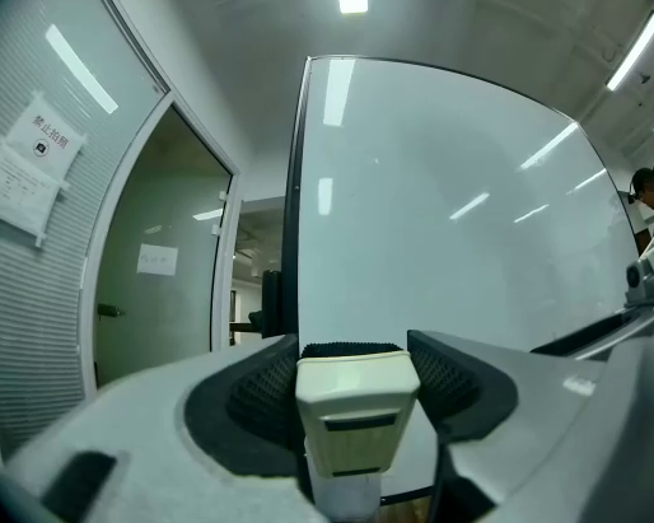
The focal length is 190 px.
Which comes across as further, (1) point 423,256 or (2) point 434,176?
(2) point 434,176

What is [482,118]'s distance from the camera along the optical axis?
277 millimetres

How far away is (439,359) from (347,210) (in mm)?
208

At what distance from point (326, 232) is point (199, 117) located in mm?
1646

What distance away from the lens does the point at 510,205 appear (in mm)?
230

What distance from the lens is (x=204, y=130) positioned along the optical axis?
1.151 m

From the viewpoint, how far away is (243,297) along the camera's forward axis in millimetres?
2741

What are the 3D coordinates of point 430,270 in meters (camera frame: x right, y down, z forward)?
(0.128, 0.013, 0.218)

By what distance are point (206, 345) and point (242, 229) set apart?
1.760 metres

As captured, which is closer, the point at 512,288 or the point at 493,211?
the point at 512,288

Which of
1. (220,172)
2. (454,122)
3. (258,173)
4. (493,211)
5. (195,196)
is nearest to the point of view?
(493,211)

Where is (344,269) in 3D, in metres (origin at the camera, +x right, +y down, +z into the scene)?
(0.020, 0.009, 0.225)

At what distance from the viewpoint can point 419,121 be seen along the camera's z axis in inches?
10.89

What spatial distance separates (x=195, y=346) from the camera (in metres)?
1.210

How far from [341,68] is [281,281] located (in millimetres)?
507

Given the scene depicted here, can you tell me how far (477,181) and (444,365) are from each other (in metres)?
0.320

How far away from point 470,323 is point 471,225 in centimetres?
13.7

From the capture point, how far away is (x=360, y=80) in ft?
1.030

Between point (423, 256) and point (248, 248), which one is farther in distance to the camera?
point (248, 248)

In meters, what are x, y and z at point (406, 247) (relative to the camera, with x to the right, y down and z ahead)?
(0.099, -0.017, 0.227)

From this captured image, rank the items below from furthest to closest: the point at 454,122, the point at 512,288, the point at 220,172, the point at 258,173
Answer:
the point at 258,173
the point at 220,172
the point at 454,122
the point at 512,288

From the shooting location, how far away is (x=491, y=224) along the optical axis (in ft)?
0.739

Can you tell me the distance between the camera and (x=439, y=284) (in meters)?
0.214
